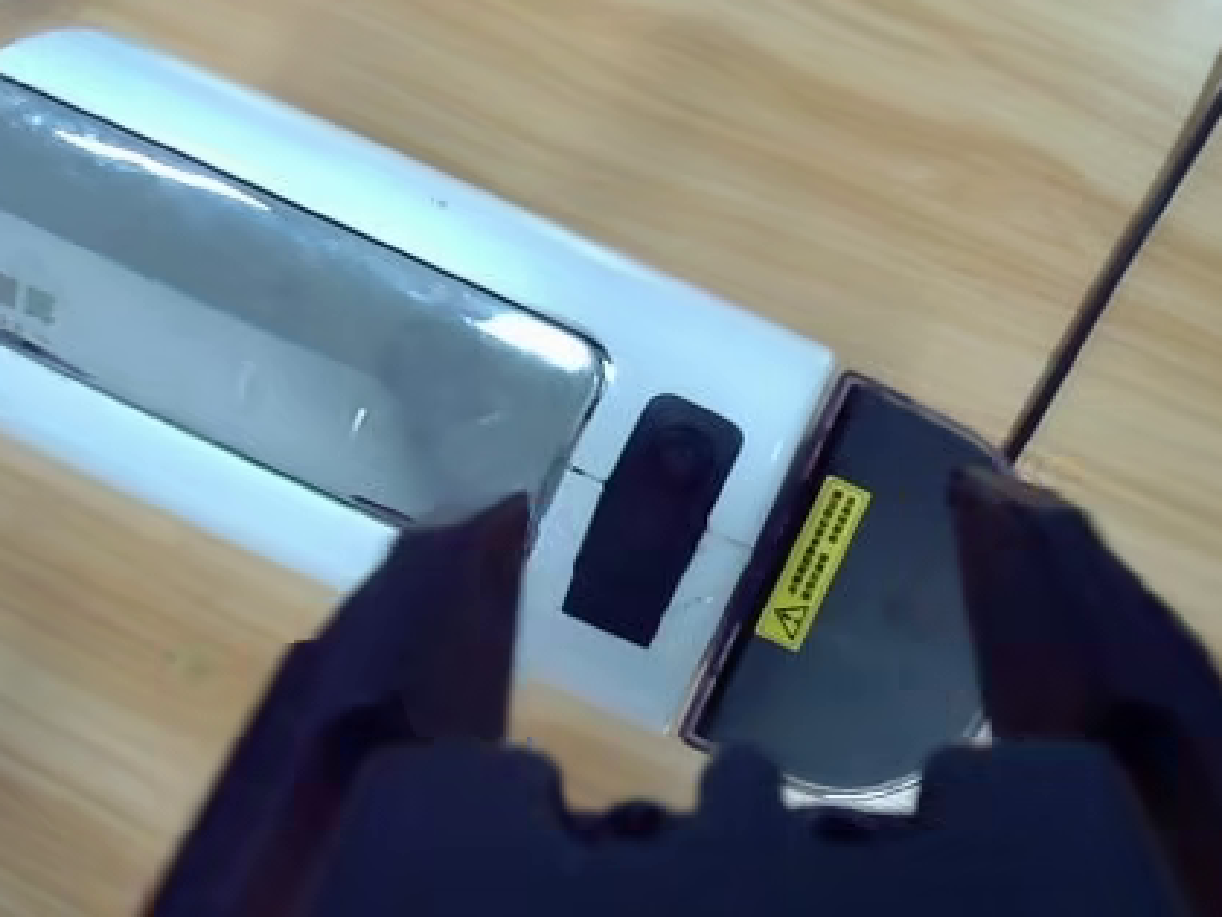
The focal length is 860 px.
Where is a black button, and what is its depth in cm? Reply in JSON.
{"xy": [650, 513], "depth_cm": 16.7}
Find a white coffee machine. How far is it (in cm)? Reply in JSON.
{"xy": [309, 362], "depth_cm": 16.9}
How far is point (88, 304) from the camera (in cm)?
17.0
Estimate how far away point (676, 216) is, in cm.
38.7
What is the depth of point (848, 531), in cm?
21.9
